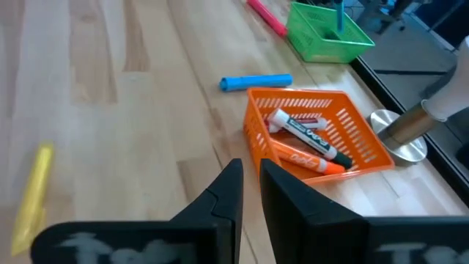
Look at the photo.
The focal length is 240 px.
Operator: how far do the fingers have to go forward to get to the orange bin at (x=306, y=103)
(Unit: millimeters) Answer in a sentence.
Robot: The forward offset of the orange bin at (x=306, y=103) from the gripper's fingertips along the tool axis is 199 millimeters.
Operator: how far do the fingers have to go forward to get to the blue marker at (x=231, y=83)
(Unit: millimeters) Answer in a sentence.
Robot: The forward offset of the blue marker at (x=231, y=83) from the gripper's fingertips along the tool axis is 219 millimeters.
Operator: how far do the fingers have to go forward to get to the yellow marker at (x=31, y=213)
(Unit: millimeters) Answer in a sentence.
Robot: The forward offset of the yellow marker at (x=31, y=213) from the gripper's fingertips along the tool axis is 42 millimeters.
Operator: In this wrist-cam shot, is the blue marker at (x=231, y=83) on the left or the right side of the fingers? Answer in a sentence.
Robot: Relative to the gripper, the blue marker at (x=231, y=83) is on the left.
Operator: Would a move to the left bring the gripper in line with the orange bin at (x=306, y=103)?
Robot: No
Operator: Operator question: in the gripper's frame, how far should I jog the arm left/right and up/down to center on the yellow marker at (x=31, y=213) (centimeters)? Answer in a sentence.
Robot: To line the gripper up with the yellow marker at (x=31, y=213) in its own frame, it should move 15.6 centimeters to the left and 6.0 centimeters down.
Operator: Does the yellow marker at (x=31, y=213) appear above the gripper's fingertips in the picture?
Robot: No.
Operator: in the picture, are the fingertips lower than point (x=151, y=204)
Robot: No.
